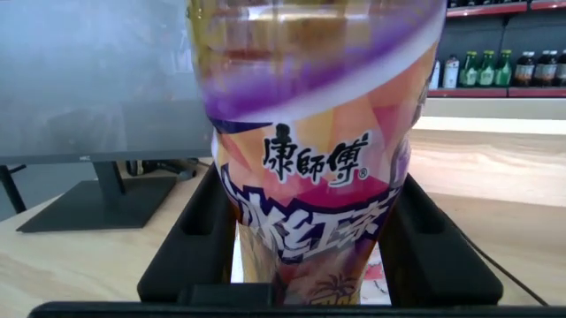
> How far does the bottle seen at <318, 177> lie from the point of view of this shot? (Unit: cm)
Depth: 7.2 centimetres.
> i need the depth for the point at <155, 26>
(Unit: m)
0.497 metres.
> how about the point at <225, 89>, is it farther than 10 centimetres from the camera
No
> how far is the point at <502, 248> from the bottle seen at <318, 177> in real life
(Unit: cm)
Roughly 47.3 centimetres in a straight line.
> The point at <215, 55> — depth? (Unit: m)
Around 0.064 metres.
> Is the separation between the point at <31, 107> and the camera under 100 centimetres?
Yes
